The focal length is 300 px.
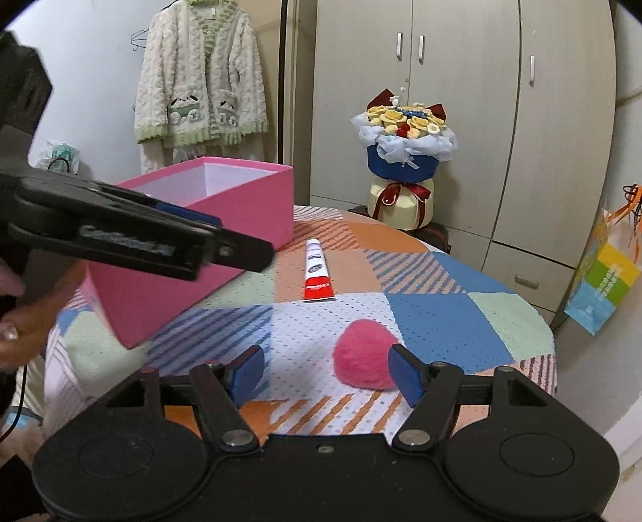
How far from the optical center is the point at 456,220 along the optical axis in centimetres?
92.7

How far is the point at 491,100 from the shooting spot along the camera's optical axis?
0.68 m

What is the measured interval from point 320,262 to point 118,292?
233 millimetres

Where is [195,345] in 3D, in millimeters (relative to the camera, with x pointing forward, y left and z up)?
(260, 122, -58)

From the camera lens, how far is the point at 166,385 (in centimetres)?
8.0

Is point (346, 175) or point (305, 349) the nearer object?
point (305, 349)

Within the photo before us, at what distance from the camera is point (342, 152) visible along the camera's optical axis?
39.66 inches

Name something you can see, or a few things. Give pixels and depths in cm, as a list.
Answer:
- pink fluffy ball [361,361]: 21.5 cm
- table [441,321]: 30.8 cm
- wardrobe [462,100]: 72.5 cm
- pink box [241,201]: 31.9 cm
- bouquet [403,161]: 67.6 cm

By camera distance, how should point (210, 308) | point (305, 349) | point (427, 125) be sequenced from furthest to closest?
point (427, 125) > point (210, 308) > point (305, 349)

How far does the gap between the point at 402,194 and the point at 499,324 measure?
1.807 ft

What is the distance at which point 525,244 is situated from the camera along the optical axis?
0.84 meters

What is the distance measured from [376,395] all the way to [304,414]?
0.195ft

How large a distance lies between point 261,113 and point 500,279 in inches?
44.44

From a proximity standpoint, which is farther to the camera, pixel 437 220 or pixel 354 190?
pixel 354 190

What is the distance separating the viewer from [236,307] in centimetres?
31.2

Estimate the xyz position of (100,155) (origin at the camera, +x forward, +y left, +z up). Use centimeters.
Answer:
(112.8, 116.9, 66.9)

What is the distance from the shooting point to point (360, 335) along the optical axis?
0.23m

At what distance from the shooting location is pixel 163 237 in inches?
3.74
